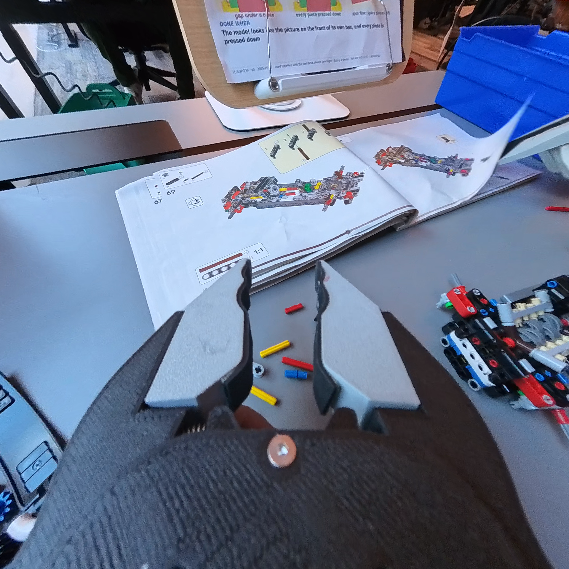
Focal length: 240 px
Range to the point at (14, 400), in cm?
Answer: 14.6cm
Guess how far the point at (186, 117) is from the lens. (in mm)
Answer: 375mm
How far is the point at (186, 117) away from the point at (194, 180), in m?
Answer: 0.180m
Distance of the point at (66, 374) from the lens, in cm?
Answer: 16.0cm
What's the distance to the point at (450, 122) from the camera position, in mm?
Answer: 414mm
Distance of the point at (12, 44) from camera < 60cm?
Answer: no
